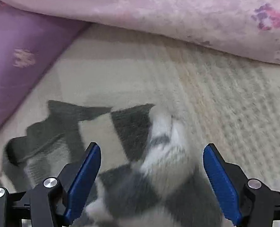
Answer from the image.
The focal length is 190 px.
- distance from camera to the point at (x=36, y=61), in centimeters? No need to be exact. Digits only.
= 25
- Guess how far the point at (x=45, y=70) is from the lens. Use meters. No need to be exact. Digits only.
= 0.27
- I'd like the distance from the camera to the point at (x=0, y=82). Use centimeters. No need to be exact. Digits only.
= 26
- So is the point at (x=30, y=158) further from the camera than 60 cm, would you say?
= No
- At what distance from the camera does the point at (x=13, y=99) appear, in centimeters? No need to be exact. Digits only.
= 28
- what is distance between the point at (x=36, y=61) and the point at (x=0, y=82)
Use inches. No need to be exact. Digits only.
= 3
